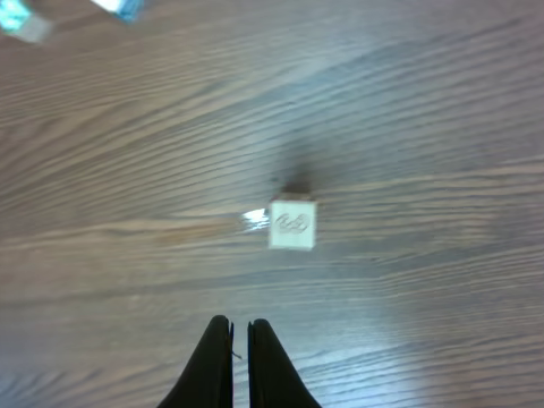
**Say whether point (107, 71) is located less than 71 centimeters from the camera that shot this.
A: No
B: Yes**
B

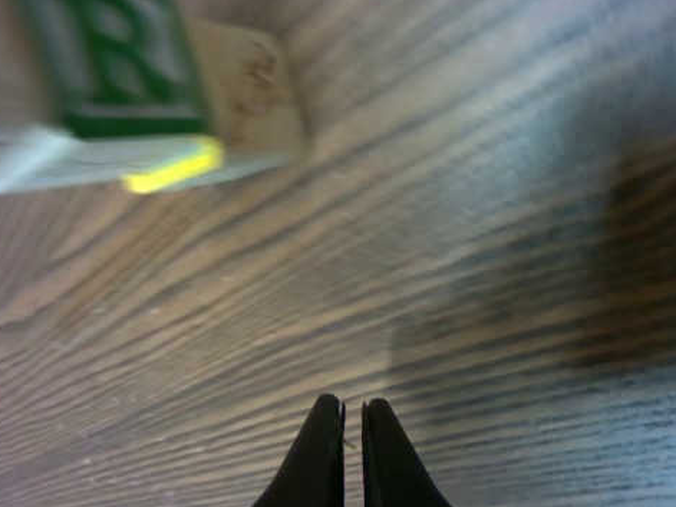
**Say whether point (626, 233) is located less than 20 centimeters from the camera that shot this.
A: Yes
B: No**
A

